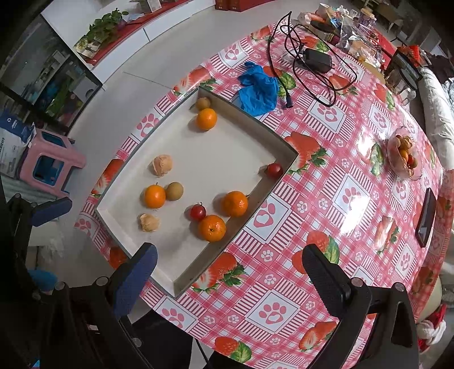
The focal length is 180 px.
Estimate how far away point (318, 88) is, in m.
0.293
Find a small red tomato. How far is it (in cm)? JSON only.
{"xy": [197, 213], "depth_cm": 24.4}
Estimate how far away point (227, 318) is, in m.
0.238
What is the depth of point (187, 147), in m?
0.281
